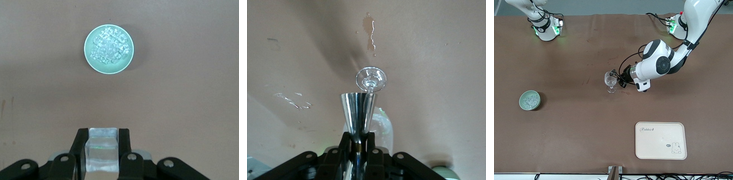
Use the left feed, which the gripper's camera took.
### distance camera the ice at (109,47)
60.2 centimetres

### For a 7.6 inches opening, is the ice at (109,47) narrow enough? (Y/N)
Y

